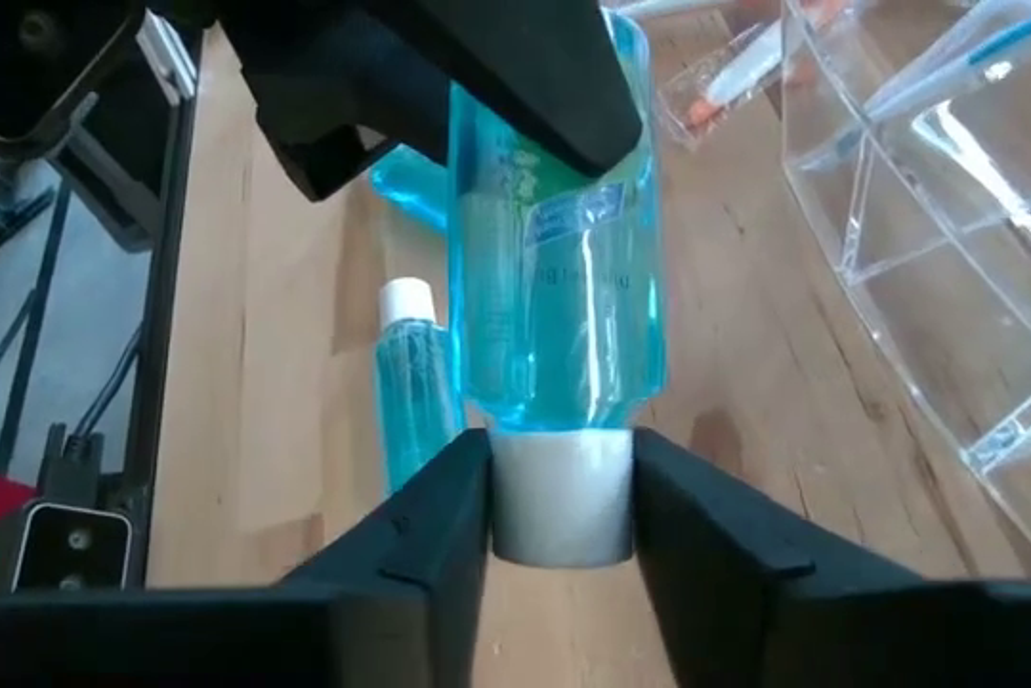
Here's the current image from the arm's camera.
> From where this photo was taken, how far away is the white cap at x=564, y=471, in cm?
~8.5 cm
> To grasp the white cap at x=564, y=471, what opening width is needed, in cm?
~1.9 cm
